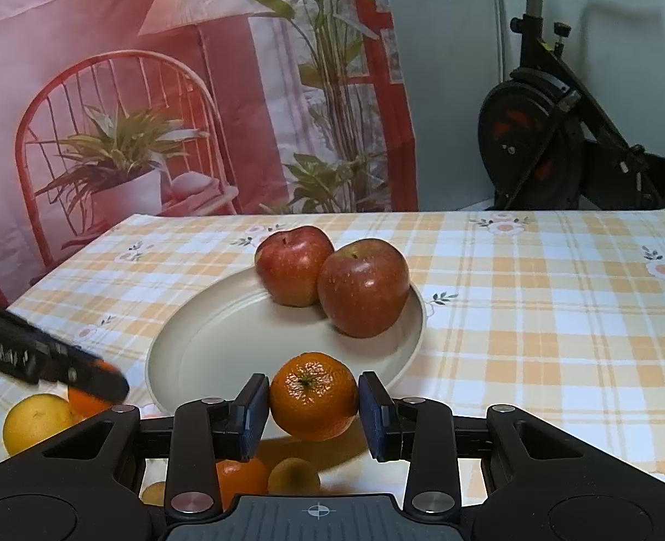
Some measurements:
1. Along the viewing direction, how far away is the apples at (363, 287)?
about 25.4 cm
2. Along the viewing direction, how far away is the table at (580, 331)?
about 24.4 cm
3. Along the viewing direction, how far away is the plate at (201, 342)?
about 30.8 cm
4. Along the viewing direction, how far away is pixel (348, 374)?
about 13.8 cm
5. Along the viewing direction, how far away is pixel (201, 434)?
about 7.8 cm
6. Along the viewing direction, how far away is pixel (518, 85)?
about 109.1 cm
